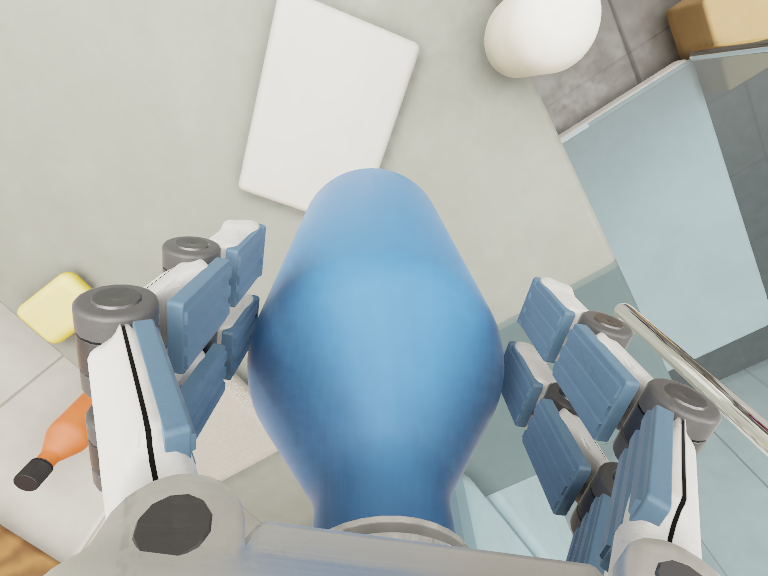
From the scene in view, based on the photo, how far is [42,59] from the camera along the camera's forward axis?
59.1cm

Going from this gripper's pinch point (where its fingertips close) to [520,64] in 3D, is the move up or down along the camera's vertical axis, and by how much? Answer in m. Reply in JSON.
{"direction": "up", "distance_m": 0.268}

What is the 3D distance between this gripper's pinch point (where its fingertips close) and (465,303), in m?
0.028

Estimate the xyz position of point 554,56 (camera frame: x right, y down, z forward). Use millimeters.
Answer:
(183, -249, 447)

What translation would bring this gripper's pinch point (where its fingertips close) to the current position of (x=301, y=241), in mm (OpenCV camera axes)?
(-39, -33, 38)

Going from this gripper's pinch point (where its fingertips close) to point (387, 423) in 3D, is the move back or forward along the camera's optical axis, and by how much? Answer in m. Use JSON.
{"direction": "back", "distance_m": 0.039}

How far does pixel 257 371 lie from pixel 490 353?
0.079 metres

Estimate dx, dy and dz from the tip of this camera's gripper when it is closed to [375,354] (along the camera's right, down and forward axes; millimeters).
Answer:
(-5, 7, -29)

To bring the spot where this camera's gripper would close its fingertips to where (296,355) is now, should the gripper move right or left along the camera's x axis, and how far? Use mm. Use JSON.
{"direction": "left", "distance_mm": 29}

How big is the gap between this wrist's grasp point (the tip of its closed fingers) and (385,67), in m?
0.532

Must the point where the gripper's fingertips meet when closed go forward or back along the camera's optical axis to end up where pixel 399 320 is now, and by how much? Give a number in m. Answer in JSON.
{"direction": "back", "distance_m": 0.023}

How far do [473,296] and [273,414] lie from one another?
0.077 m

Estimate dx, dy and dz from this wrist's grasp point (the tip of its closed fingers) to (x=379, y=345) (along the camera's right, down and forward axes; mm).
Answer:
(-4, 5, -28)

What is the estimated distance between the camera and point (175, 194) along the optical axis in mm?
671

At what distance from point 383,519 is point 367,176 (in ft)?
0.673

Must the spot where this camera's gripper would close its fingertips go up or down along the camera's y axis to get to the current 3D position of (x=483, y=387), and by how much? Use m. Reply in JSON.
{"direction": "down", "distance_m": 0.020}

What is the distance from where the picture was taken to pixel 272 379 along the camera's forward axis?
132 mm

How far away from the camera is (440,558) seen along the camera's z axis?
0.052 m

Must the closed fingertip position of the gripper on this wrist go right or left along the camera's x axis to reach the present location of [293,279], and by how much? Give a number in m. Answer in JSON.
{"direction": "left", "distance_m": 0.034}

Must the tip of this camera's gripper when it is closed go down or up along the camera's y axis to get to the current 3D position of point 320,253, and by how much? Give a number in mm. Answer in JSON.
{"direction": "up", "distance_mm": 25}
